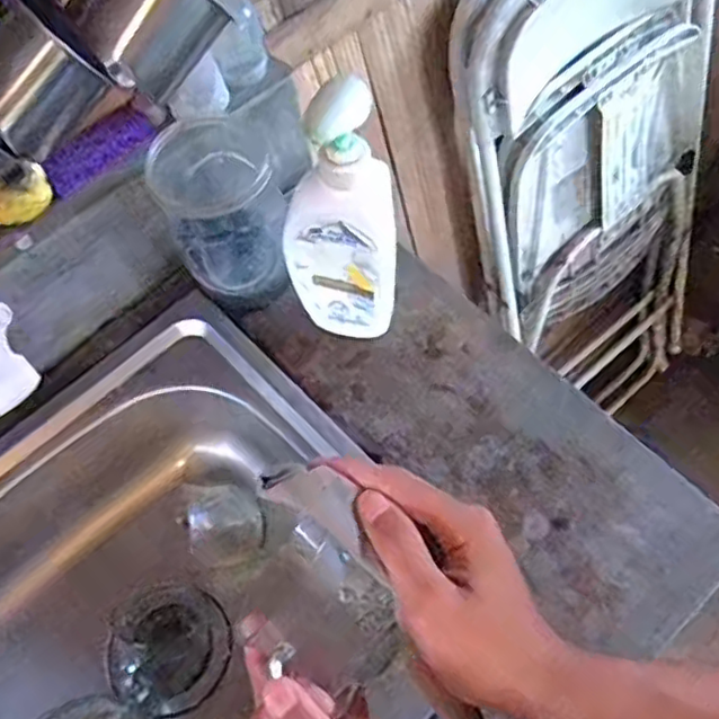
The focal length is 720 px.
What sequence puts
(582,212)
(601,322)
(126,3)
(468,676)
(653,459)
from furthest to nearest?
(601,322) → (582,212) → (653,459) → (126,3) → (468,676)

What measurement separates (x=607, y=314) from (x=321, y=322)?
1.057 meters

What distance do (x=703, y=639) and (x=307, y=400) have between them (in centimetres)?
99.5

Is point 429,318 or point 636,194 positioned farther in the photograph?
point 636,194

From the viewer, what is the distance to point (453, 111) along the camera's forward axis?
89.5cm

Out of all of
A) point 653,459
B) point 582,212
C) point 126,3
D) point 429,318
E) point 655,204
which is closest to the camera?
point 126,3

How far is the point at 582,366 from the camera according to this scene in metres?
1.628

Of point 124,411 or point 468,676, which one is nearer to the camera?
point 468,676

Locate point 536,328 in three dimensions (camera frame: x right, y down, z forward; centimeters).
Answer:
(28.0, -4.9, 114.0)

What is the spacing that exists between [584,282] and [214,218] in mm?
723

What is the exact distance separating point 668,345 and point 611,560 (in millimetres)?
1125

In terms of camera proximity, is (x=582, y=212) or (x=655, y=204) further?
(x=655, y=204)

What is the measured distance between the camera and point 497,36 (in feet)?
2.591

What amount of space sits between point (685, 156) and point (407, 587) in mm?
1049

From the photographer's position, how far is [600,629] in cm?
51.7

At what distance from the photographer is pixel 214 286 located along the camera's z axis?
641 millimetres

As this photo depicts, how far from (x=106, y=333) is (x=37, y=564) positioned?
21.7 centimetres

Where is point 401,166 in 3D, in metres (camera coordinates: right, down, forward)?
(0.053, -0.244, 0.912)

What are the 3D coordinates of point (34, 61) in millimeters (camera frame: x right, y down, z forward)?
(-154, -141, 342)

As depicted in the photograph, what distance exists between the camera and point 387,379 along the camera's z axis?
62.9 centimetres

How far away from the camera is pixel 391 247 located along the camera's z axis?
22.12 inches

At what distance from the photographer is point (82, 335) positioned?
2.130 feet

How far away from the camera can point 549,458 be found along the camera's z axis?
58.2 cm
